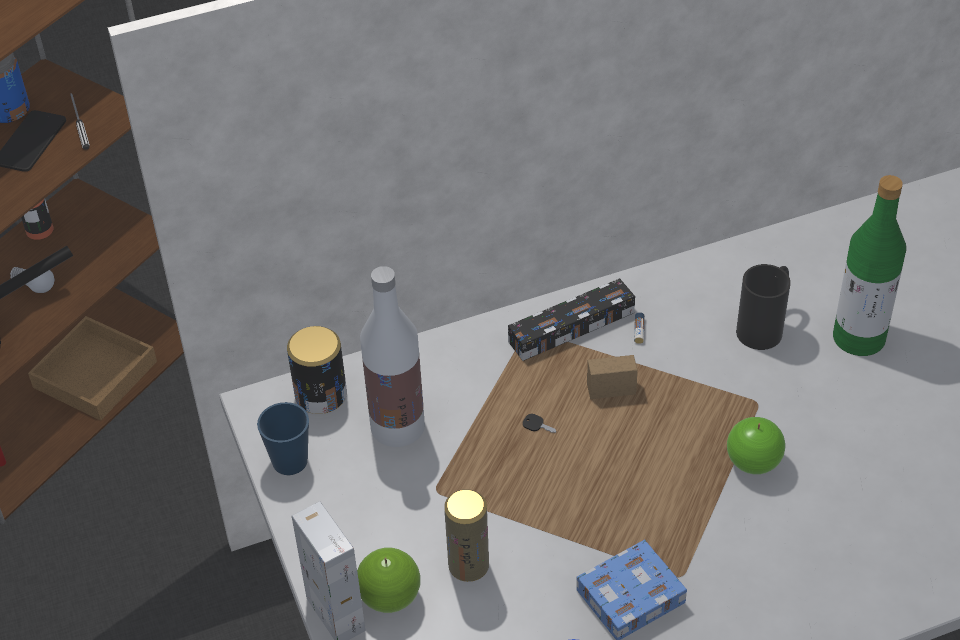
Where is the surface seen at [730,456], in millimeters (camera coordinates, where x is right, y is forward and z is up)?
(335, 2242, -183)

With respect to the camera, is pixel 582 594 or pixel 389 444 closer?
pixel 582 594

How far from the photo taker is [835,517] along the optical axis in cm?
221.0

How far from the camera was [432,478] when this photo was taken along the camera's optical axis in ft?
7.455

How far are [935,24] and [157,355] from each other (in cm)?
164.4

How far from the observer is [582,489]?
2.252 metres

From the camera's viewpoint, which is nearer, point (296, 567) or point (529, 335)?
point (296, 567)

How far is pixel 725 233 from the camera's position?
9.781ft

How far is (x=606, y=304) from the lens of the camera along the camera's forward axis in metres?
2.432

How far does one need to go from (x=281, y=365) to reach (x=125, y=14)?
5.723 feet

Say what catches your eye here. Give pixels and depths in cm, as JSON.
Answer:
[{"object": "bottle", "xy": [391, 367], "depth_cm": 218.9}, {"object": "box", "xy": [612, 376], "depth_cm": 232.8}]

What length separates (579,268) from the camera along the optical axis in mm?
2898

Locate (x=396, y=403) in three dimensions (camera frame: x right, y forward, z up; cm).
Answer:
(-11.2, 224.3, -11.2)

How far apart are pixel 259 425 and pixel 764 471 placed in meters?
0.676

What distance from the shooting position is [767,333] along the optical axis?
2.389 meters

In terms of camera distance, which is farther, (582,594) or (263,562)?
(263,562)

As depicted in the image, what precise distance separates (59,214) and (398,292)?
2.825ft

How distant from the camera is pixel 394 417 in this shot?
7.428ft
